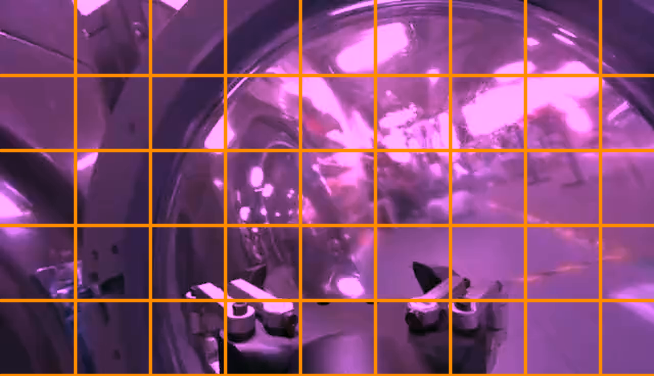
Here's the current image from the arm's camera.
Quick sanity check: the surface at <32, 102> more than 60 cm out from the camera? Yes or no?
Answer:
No.
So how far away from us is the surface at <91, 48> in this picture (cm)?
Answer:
~40.3 cm.
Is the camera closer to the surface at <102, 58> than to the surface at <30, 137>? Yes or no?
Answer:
No.
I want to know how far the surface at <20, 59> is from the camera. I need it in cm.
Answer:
~31.6 cm.
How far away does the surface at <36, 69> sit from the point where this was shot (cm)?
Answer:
~32.6 cm.
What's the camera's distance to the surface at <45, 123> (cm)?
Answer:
~31.3 cm.
